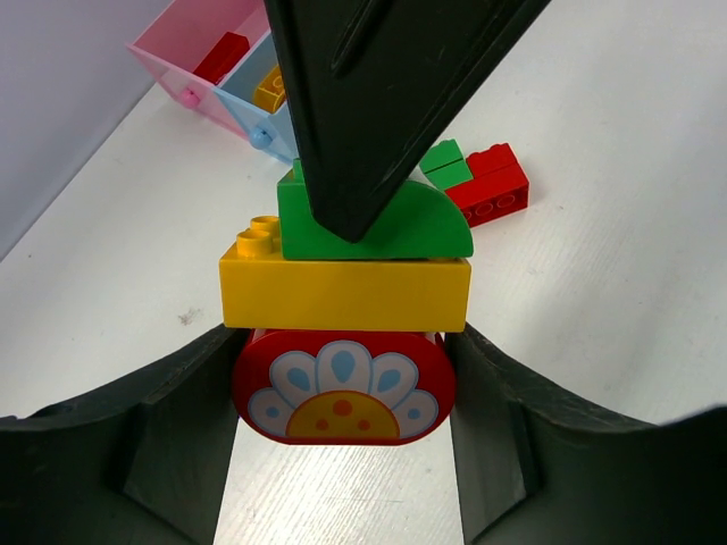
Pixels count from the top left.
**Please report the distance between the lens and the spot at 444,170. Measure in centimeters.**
About 32 cm

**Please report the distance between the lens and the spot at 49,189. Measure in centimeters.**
About 51 cm

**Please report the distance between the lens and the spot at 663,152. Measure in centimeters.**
About 31 cm

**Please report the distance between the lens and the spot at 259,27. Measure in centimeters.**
About 50 cm

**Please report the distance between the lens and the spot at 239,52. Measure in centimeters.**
About 46 cm

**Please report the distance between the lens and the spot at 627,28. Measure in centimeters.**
About 36 cm

